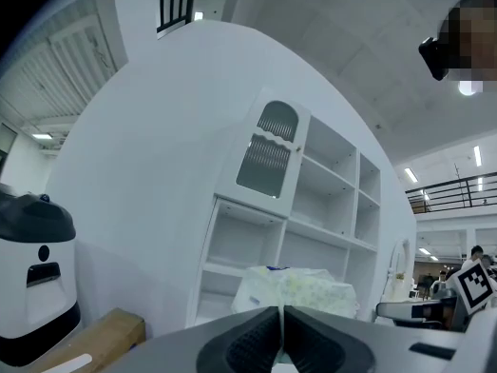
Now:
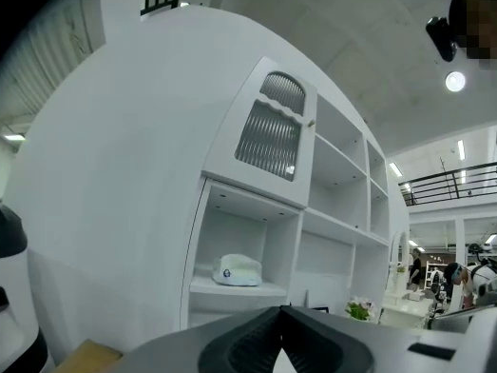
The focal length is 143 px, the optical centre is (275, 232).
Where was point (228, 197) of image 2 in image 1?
[232, 209]
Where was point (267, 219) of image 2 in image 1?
[264, 224]
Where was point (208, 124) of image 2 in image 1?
[221, 146]
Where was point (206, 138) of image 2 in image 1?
[219, 158]
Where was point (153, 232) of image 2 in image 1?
[178, 230]
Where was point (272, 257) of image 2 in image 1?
[265, 253]
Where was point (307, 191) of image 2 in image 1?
[290, 206]
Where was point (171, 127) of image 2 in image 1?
[192, 149]
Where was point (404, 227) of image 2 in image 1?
[408, 235]
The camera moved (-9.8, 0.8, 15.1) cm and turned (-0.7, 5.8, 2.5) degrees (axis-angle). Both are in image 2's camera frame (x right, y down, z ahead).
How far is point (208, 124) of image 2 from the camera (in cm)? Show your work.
Same point in image 1: (221, 146)
Lens distortion: too large to triangulate
Depth by eye ~ 52.7 cm
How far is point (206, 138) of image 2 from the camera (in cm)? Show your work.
Same point in image 1: (219, 158)
Lens distortion: too large to triangulate
Depth by eye ~ 52.4 cm
